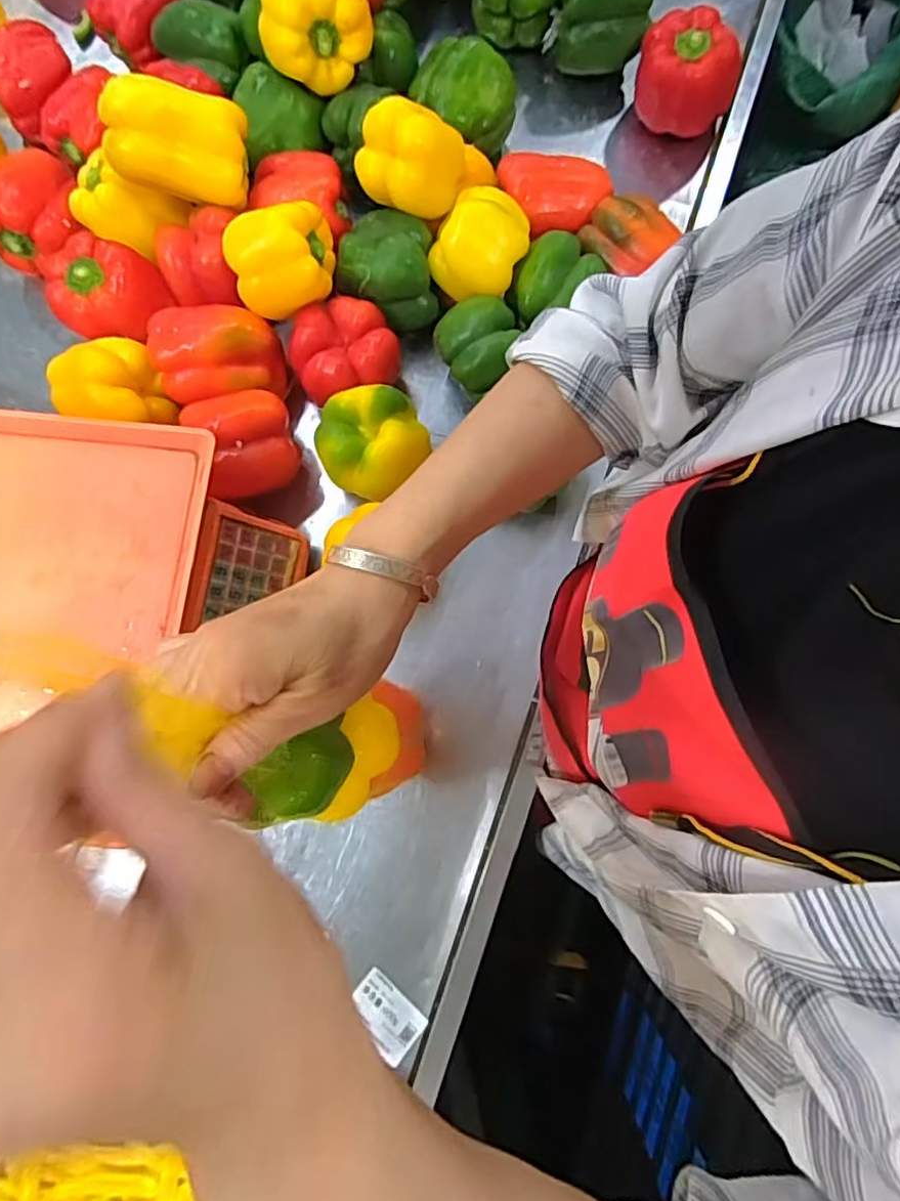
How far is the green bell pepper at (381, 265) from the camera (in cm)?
58.3
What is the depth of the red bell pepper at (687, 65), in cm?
64.2
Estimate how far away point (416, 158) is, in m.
0.514
